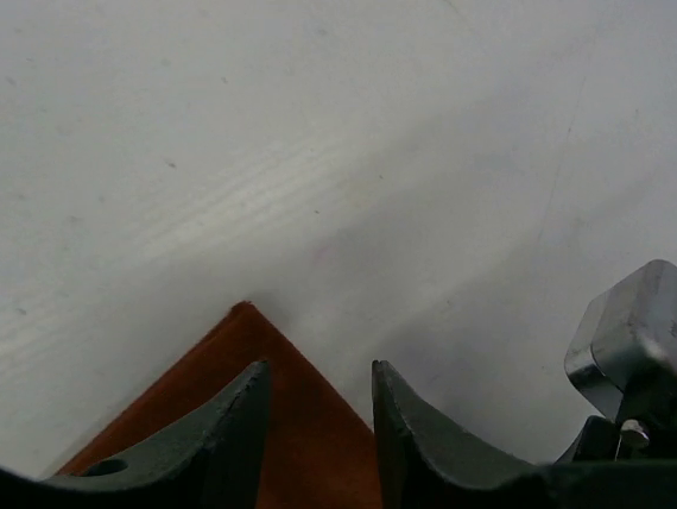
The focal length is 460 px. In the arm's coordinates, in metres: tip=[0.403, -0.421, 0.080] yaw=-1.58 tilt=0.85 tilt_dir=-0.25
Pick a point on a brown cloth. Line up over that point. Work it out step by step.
Brown cloth: pixel (320, 504)
Where the gripper would land: (289, 340)
Error right in the picture: about 0.014 m
Error up in the picture: about -0.076 m
Picture right, in the arm's axes = (cos(yaw), sin(yaw)) = (cos(-1.58), sin(-1.58)) = (-0.009, -1.000)
Picture up, in the arm's axes = (-sin(yaw), cos(yaw)) = (1.000, -0.009)
Move = error right * picture right + error up * picture up = 0.014 * (-0.009, -1.000) + (-0.076) * (1.000, -0.009) = (-0.076, -0.013) m
New position = tip + move = (0.403, -0.421) + (-0.076, -0.013) = (0.327, -0.434) m
Length of the move = sqrt((-0.076)^2 + (-0.013)^2) = 0.077 m
Lined up already (within 0.02 m)? 0.077 >= 0.02, so no
